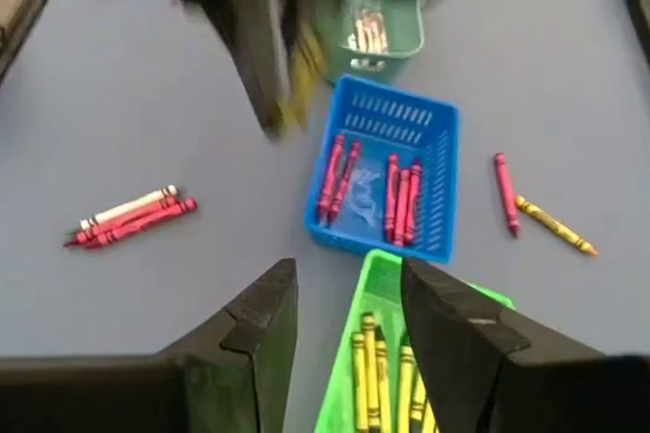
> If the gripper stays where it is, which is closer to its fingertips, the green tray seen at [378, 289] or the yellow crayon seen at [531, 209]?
green tray
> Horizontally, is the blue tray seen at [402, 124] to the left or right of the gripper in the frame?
right
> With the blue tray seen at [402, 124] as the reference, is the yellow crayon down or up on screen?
down
